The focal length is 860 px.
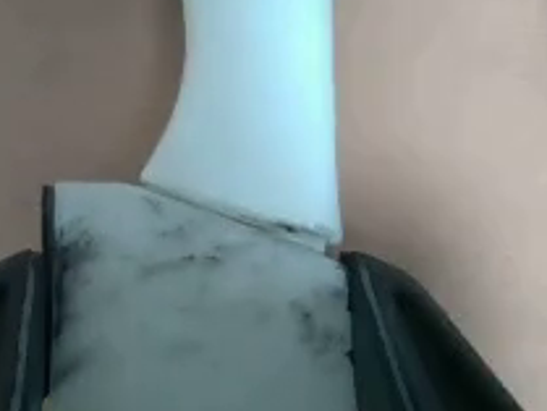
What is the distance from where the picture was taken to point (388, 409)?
0.105m

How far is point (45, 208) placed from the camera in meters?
0.125

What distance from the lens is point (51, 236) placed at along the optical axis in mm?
121

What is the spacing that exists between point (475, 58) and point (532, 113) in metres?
0.015

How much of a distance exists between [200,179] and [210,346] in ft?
0.081

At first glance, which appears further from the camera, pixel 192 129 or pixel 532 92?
pixel 532 92

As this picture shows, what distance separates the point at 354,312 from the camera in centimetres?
12.3

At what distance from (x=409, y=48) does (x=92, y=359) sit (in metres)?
0.090

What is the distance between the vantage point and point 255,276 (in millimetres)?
122

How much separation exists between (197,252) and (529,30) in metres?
0.088

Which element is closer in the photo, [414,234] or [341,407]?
[341,407]

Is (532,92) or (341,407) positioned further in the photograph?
(532,92)

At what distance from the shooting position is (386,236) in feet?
0.520

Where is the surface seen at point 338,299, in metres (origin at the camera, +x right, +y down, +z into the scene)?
(0.009, 0.013, 0.124)

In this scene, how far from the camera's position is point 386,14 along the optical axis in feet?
0.567

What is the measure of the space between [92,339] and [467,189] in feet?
0.262

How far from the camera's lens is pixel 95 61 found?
0.525 ft

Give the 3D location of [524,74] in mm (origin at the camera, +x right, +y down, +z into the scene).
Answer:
(45, -24, 173)

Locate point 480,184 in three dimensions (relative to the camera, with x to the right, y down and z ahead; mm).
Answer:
(37, -3, 166)

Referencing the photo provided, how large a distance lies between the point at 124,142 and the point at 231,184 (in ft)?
0.123

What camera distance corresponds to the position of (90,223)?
12.2 centimetres
